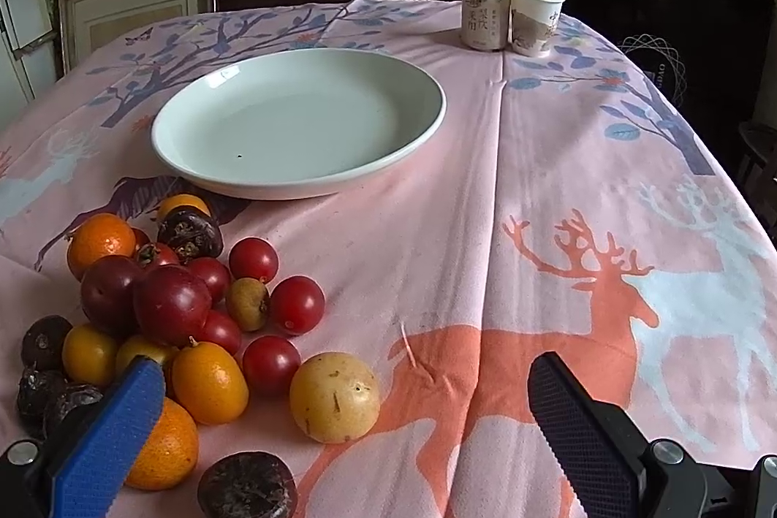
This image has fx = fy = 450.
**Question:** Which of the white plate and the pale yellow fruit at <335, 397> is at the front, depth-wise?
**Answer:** the pale yellow fruit

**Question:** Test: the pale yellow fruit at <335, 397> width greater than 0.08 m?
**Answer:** no

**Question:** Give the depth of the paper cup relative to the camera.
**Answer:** 0.467 m

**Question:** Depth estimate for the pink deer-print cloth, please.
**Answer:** 0.292 m

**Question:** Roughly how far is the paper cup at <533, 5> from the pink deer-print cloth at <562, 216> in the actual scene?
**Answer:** 0.328 m

